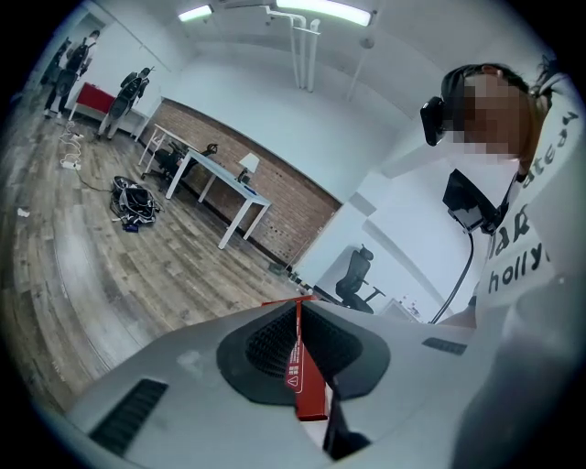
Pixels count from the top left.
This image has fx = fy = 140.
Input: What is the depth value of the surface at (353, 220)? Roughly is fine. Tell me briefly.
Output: 7 feet, roughly.
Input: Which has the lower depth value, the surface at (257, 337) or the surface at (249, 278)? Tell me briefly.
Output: Looks like the surface at (257, 337).
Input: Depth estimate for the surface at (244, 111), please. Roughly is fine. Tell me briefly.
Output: Close to 6 feet.
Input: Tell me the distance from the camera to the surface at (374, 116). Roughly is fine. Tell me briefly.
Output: About 6 feet from the camera.
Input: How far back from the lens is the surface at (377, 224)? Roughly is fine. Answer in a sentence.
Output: That's 7 feet.
